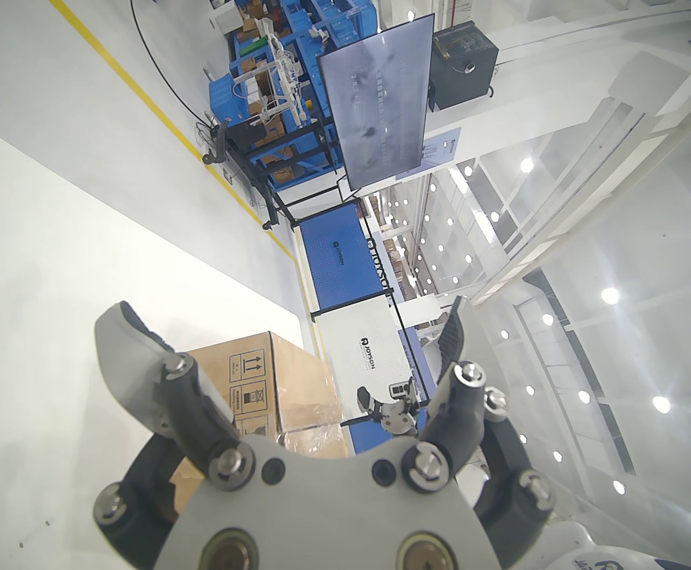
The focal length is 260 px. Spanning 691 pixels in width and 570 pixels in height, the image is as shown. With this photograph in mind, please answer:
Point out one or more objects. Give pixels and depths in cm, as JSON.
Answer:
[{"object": "box", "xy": [279, 378], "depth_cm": 30.2}]

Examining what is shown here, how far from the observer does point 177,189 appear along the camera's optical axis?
4.967ft

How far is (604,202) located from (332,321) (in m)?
4.734

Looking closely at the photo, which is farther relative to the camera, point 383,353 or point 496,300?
point 496,300

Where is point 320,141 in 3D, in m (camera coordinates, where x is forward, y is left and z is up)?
(2.420, 0.090, 1.406)

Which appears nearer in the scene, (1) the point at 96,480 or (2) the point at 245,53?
(1) the point at 96,480

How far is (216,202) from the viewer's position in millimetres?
1930

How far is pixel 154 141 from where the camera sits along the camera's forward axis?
4.663 ft

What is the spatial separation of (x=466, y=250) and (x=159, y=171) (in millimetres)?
5841

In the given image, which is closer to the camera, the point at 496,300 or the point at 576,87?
the point at 576,87

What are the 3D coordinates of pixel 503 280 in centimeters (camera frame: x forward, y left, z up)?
(505.6, -344.6, 18.3)

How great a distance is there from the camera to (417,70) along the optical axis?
1.876 metres

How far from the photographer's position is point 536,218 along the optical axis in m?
4.296

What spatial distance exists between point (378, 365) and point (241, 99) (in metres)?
3.293

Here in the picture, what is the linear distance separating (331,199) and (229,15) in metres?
3.148

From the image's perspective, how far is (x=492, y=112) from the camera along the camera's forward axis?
3043 millimetres

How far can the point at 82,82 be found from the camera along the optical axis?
40.22 inches

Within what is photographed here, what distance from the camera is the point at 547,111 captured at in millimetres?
3134
